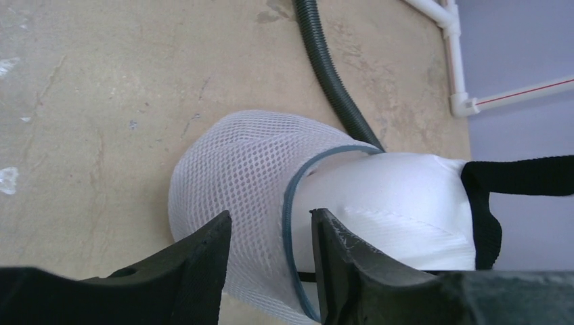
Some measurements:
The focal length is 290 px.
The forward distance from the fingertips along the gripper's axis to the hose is 22 cm.
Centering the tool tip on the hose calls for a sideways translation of 8 cm right.
